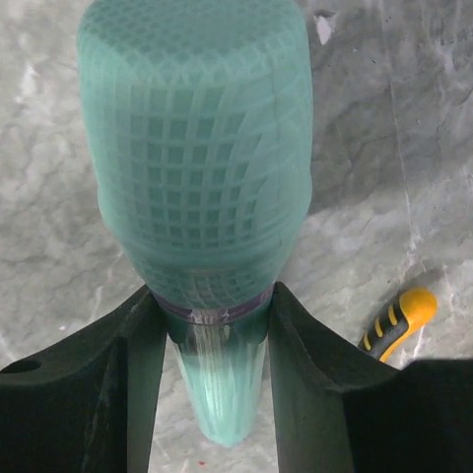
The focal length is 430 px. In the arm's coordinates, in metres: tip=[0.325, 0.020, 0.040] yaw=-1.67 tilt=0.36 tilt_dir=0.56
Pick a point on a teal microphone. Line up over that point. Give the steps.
Teal microphone: at (196, 66)
Spot straight below the gripper: (217, 288)
Error right in the picture ≈ 0.010 m (measured in the arm's xy plane; from this camera angle, the point appears left of the landing spot)
Error up in the picture ≈ 0.083 m
Picture right, in the arm's axes = (cos(yaw), sin(yaw)) = (cos(-1.67), sin(-1.67)) = (-0.099, -0.995)
Picture up, in the arm's axes = (-sin(yaw), cos(yaw)) = (0.995, -0.099)
Move = error right × picture right + error up × picture up = 0.010 × (-0.099, -0.995) + 0.083 × (0.995, -0.099) = (0.082, -0.018) m
New position = tip + move = (0.325, 0.020) + (0.082, -0.018) = (0.407, 0.002) m
Distance to move = √(0.082² + (-0.018)²) = 0.084 m
Already lined up (within 0.02 m)? 0.084 ≥ 0.02, so no
